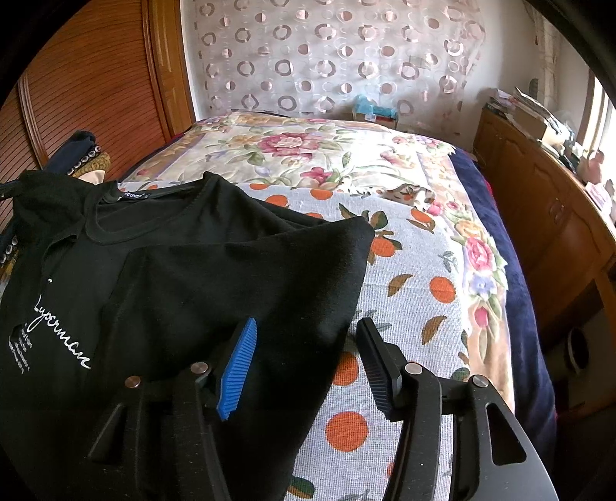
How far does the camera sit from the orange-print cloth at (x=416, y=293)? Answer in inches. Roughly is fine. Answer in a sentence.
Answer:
The orange-print cloth at (x=416, y=293) sits 6 inches from the camera.
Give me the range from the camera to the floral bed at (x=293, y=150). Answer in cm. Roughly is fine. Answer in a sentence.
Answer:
The range from the camera to the floral bed at (x=293, y=150) is 87 centimeters.
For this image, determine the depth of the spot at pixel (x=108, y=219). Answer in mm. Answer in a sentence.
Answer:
In camera coordinates, the spot at pixel (x=108, y=219) has a depth of 197 millimeters.
